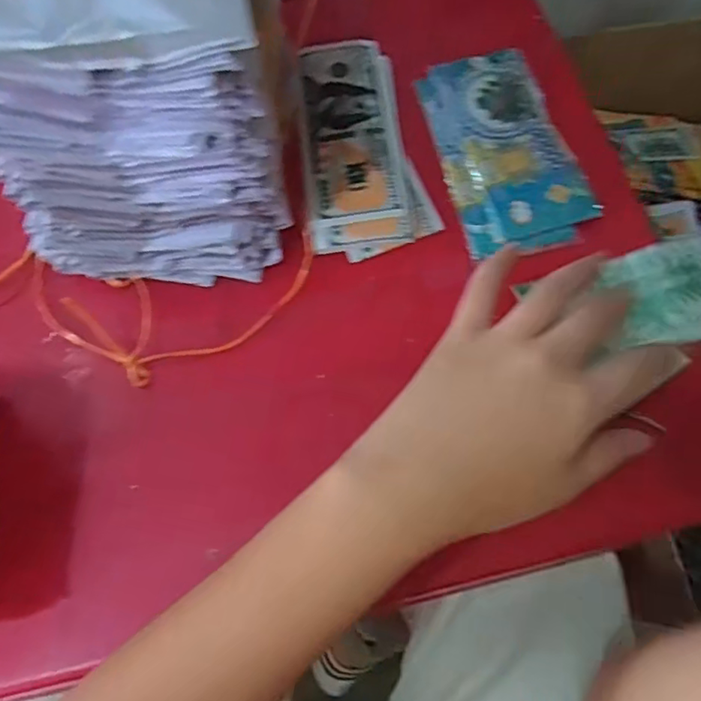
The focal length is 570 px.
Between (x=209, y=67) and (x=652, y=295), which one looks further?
(x=652, y=295)

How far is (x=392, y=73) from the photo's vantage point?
405mm

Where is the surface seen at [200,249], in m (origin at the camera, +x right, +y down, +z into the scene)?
(-0.090, -0.061, 0.343)

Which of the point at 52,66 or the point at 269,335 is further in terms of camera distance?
the point at 269,335

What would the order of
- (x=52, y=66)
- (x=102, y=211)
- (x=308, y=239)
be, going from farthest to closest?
(x=308, y=239)
(x=102, y=211)
(x=52, y=66)

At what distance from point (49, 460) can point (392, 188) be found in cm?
26.0

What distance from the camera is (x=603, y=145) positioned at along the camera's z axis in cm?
37.7

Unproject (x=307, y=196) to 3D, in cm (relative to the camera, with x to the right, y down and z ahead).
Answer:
(-2.8, -10.0, 37.1)

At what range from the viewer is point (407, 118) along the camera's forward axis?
1.284ft

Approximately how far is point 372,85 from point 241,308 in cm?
18.5

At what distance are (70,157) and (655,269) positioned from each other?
329 mm

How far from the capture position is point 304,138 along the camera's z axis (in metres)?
0.386

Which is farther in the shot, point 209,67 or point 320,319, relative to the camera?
point 320,319

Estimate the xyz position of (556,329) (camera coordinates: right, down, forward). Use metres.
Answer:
(0.090, -0.009, 0.249)

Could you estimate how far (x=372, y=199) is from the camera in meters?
0.365

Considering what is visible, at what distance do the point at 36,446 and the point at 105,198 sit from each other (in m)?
0.144

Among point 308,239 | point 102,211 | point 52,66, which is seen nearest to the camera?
point 52,66

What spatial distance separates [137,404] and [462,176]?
0.247 meters

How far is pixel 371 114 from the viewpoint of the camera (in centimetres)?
38.7

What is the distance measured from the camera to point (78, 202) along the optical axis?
0.313m

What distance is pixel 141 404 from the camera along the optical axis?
0.331m

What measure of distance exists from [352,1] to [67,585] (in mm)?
427

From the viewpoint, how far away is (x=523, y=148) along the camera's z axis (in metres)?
0.370
